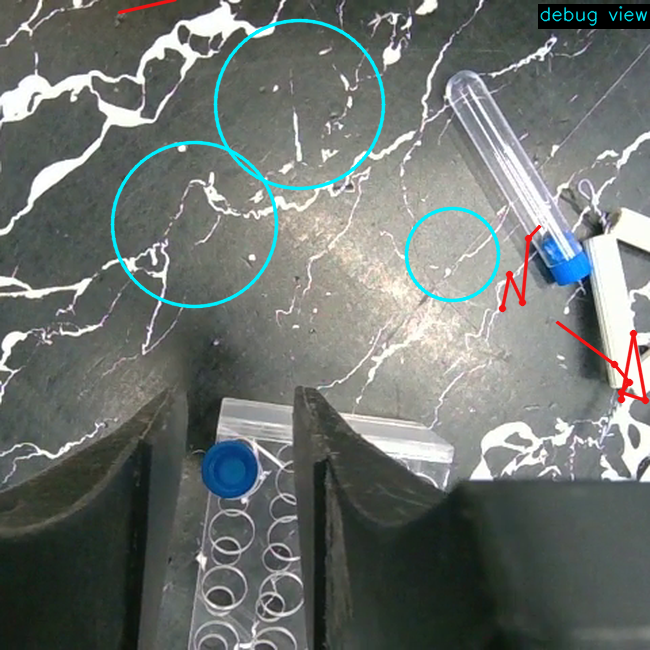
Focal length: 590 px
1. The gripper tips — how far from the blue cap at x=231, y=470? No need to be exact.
About 2 cm from the blue cap at x=231, y=470.
